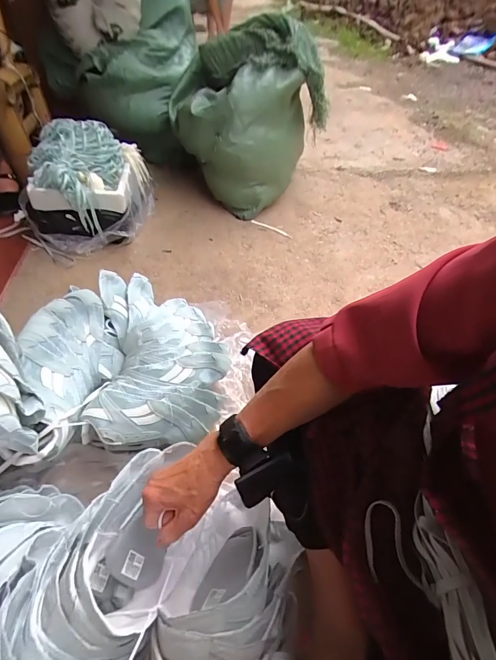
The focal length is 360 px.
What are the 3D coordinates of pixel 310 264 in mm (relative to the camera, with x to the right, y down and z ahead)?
(197, -207, 1126)

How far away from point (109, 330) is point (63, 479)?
0.905 feet

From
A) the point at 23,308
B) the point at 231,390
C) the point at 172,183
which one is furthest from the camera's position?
the point at 172,183

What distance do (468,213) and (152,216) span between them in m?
1.207

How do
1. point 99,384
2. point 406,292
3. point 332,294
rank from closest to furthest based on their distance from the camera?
point 406,292, point 99,384, point 332,294

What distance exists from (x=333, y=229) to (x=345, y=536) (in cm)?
112.1

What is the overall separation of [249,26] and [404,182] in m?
0.868

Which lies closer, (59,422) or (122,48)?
(59,422)

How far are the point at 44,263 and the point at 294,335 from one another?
32.35 inches

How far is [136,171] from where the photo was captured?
3.686ft

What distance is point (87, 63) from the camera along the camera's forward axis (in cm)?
120.9

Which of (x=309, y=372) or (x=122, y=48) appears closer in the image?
(x=309, y=372)

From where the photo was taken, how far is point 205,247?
3.758 feet

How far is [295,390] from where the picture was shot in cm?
37.9

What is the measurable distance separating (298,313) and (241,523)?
575mm

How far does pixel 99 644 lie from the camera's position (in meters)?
0.373

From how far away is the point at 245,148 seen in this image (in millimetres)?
1139

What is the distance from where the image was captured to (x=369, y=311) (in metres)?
0.324

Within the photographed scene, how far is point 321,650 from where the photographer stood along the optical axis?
420 millimetres

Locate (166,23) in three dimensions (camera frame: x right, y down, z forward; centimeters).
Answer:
(-26.0, -98.3, 114.0)

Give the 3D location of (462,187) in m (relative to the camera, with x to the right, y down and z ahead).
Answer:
(0.941, -0.629, 1.562)

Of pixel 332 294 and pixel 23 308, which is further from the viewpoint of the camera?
pixel 332 294

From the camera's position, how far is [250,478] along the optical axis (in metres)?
0.396
